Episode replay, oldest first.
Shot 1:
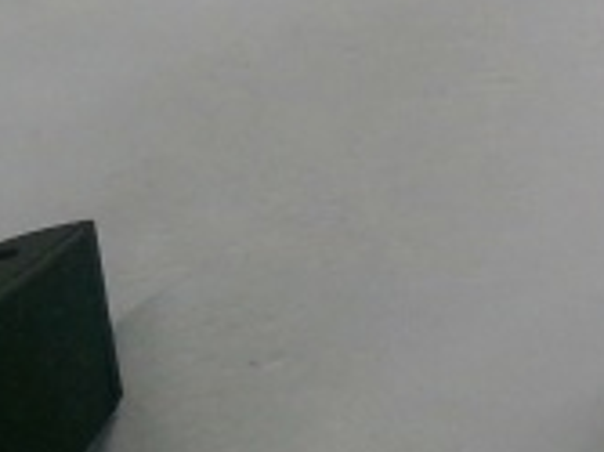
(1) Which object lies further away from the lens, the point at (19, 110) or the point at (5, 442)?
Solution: The point at (19, 110) is deeper.
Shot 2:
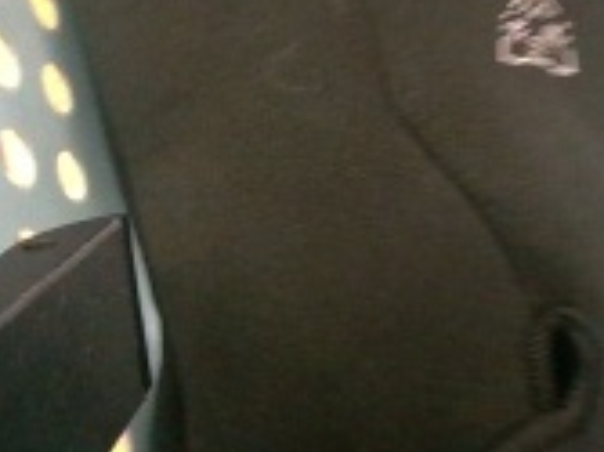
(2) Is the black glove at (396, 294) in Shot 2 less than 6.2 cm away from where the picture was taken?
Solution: no
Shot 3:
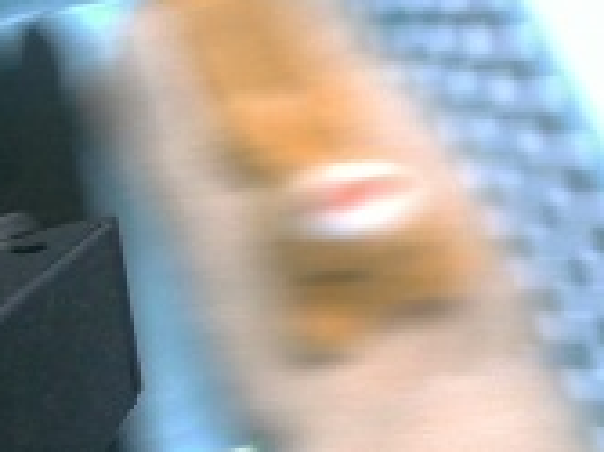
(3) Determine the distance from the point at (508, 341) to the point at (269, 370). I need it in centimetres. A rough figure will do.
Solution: Close to 6 cm.
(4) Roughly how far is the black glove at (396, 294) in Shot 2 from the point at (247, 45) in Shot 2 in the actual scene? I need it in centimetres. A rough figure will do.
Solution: That's roughly 4 cm.
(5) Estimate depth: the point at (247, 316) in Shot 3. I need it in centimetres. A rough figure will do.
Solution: That's 20 cm.
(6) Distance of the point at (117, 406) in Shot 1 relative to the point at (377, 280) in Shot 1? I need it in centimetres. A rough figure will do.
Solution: About 4 cm, straight-line.
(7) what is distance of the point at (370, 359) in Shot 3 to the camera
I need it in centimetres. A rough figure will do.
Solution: 20 cm from the camera.
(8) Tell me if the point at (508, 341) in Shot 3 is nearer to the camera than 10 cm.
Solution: no
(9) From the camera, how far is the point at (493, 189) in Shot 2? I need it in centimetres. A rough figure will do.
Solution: It's roughly 10 cm from the lens.
